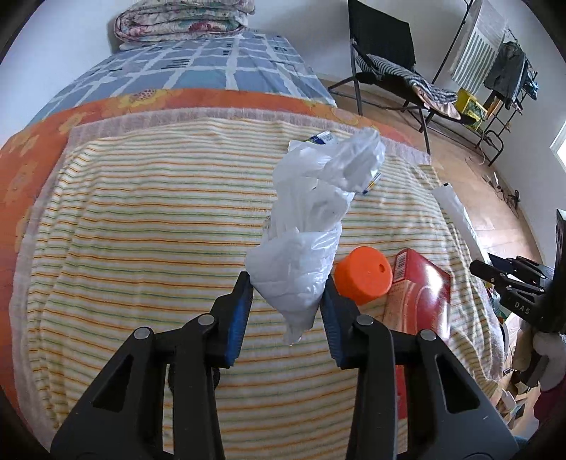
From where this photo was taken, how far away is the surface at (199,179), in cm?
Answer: About 20 cm.
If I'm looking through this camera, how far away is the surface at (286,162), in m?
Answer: Close to 0.11 m.
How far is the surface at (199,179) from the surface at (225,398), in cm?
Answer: About 19 cm, straight-line.
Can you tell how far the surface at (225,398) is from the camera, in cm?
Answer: 11 cm or so.
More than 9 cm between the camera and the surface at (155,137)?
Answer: Yes.
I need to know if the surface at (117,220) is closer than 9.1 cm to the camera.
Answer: No.
